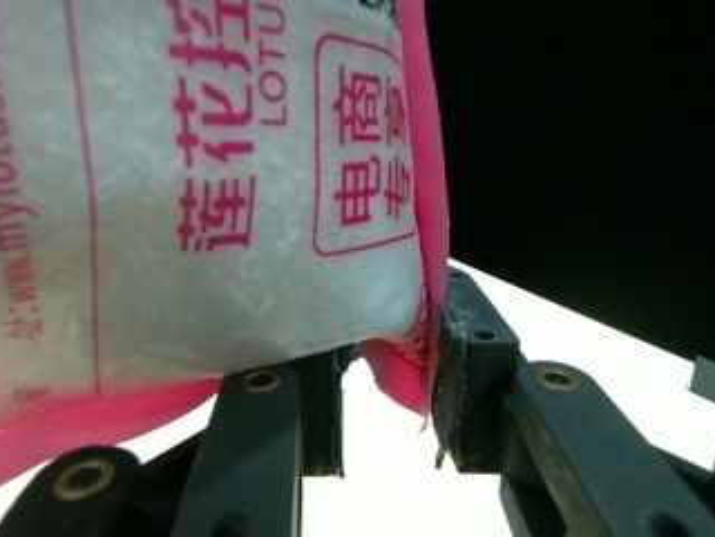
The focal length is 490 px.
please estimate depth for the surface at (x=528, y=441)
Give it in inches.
Estimated at 2.6 in.
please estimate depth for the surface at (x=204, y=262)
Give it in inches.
Estimated at 2.4 in.
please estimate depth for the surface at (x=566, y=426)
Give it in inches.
Estimated at 2.4 in.
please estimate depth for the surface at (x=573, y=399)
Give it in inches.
Estimated at 2.6 in.
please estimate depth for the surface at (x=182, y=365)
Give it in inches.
Estimated at 2.7 in.
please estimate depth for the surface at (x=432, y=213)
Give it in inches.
Estimated at 3.3 in.
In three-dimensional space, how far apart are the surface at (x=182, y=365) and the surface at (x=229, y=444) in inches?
Roughly 0.6 in in a straight line.
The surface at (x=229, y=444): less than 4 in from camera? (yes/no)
yes
